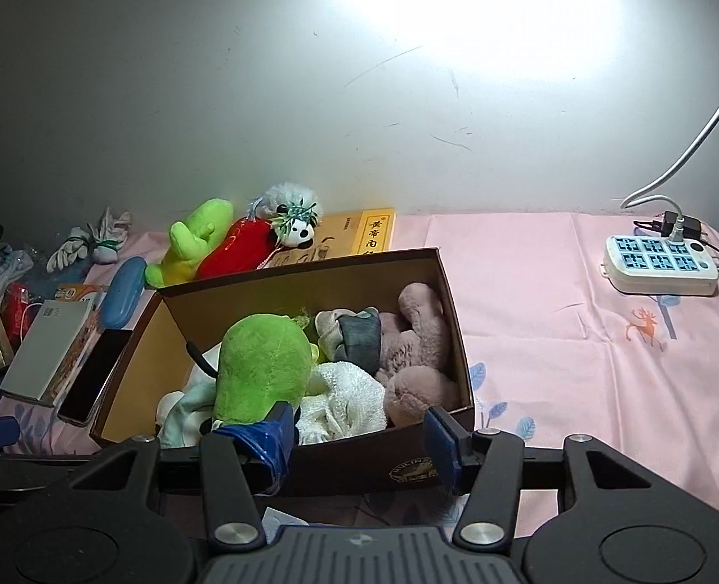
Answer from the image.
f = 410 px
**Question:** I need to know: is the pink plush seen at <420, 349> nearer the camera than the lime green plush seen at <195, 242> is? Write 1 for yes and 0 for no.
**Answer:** 1

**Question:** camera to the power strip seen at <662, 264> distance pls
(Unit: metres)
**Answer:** 0.455 metres

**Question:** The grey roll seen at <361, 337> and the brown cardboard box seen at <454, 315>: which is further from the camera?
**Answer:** the grey roll

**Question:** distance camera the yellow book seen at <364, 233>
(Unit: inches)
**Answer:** 26.2 inches

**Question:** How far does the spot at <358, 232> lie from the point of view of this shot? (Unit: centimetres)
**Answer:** 67.3 centimetres

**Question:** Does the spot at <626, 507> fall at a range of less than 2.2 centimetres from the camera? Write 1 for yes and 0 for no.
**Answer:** 0

